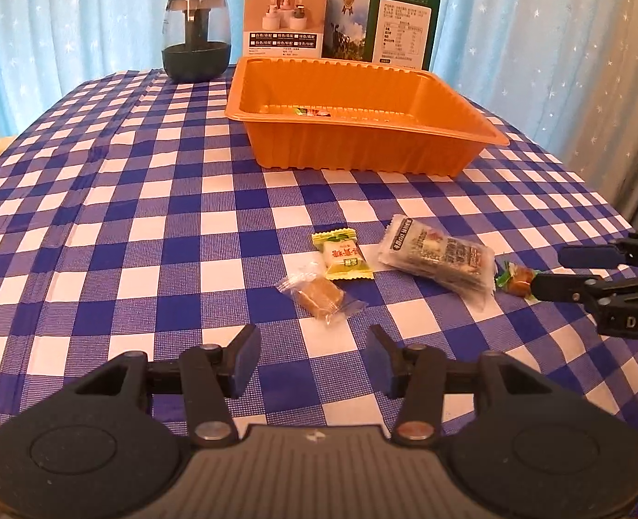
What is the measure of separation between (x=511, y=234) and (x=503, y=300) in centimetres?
9.3

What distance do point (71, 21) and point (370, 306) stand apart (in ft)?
3.493

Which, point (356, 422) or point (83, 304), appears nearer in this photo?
point (356, 422)

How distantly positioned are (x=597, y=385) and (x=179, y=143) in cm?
44.2

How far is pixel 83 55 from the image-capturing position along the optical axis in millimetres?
688

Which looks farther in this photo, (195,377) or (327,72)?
(327,72)

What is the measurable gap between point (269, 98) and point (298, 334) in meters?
0.344

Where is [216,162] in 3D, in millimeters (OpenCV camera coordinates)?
(-100, -95, 320)

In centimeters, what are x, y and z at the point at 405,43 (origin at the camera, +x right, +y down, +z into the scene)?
(13.7, -33.6, 45.6)

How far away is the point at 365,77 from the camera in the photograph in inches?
16.57

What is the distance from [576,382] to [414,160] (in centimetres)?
24.8

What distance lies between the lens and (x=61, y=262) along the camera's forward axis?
207 mm

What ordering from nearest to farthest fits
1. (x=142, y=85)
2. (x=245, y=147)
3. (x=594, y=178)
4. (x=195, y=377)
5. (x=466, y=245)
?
1. (x=195, y=377)
2. (x=466, y=245)
3. (x=245, y=147)
4. (x=142, y=85)
5. (x=594, y=178)

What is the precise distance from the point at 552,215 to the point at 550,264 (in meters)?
0.098

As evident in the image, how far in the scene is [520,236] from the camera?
288mm

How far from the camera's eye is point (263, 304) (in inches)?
8.20

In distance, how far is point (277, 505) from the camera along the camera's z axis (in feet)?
0.142

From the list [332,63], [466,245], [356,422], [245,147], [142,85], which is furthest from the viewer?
[142,85]

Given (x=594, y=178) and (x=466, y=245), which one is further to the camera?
(x=594, y=178)

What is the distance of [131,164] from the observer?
307 millimetres

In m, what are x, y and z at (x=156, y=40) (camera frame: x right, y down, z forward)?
(-0.426, -0.572, 0.702)

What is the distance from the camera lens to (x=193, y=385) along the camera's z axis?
0.250 ft

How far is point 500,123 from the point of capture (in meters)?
0.507
